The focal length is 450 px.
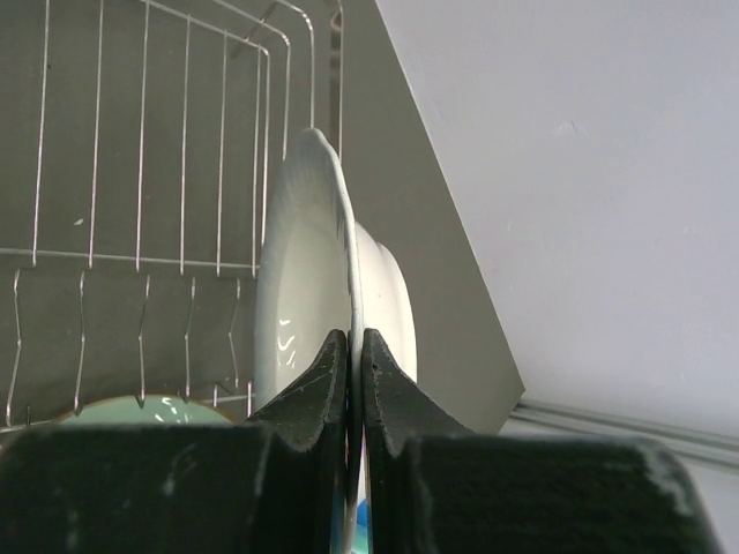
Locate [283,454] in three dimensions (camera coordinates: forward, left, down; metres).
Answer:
(0.039, 0.007, 0.015)

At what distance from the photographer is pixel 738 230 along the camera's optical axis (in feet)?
1.391

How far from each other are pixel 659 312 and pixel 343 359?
0.525 m

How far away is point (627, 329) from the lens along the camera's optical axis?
0.555 m

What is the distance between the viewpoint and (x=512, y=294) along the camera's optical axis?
0.640 m

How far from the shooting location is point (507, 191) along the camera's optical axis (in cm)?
55.5

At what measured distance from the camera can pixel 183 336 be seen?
0.365 m

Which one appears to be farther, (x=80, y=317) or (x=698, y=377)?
(x=698, y=377)

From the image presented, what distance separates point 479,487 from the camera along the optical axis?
1.24 inches

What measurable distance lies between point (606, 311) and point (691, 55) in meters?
0.291

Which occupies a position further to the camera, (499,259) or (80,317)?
(499,259)

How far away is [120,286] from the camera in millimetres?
336

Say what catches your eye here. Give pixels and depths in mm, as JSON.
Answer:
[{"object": "dish rack", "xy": [137, 139], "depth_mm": 346}, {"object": "white plate", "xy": [301, 290], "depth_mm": 232}]

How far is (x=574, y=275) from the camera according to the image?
560 mm

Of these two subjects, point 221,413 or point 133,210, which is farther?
point 221,413

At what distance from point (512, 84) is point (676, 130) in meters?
0.164

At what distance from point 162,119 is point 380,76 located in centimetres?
26.6

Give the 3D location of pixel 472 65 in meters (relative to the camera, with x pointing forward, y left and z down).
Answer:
(0.497, -0.114, -0.238)
